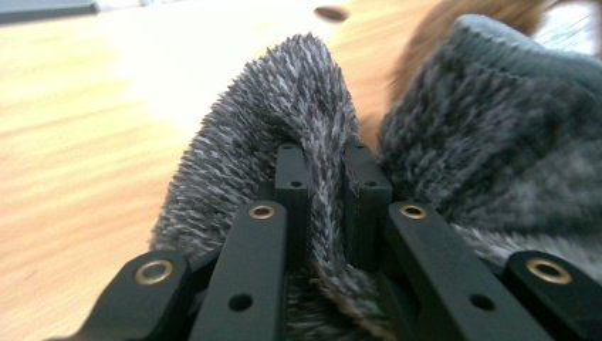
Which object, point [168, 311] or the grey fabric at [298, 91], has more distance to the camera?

The grey fabric at [298, 91]

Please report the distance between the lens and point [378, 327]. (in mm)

Around 79 mm

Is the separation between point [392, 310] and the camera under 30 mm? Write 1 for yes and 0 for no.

0

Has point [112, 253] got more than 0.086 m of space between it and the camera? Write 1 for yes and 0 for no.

1

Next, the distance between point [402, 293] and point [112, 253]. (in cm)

Around 18.5 cm

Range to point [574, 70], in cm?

Around 7.5 cm

